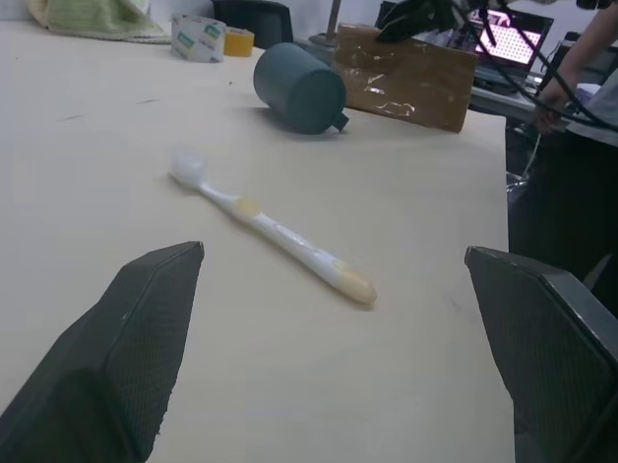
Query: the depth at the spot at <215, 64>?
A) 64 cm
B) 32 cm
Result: A
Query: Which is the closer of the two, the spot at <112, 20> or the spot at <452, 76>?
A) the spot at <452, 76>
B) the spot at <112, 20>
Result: A
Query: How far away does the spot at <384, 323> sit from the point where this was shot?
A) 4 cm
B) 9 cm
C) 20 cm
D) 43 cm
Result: C
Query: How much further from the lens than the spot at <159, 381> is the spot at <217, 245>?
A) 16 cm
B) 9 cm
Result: A
